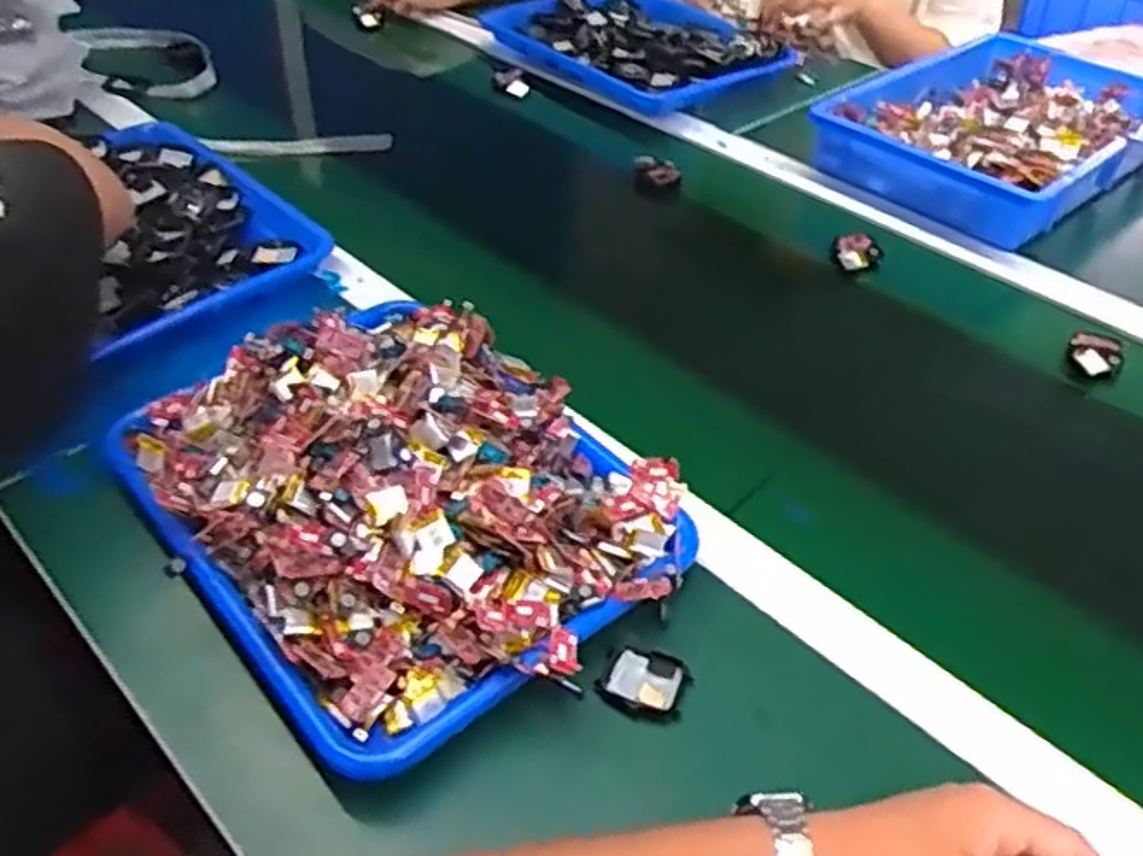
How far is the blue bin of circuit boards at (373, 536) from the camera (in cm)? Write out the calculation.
Endpoints: (286, 719), (668, 461)
Physical size ≈ 28.7 cm
Apparent size = sqrt((668 - 286)^2 + (719 - 461)^2) = 461 px
Focal length ≈ 980 px
Depth = focal length * physical size / apparent size = 980 * 28.7 / 461 = 61.0 cm
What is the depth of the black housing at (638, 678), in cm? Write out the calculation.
Endpoints: (596, 681), (677, 715)
Physical size ≈ 4.9 cm
Apparent size = sqrt((677 - 596)^2 + (715 - 681)^2) = 88 px
Depth = focal length * physical size / apparent size = 980 * 4.9 / 88 = 54.6 cm
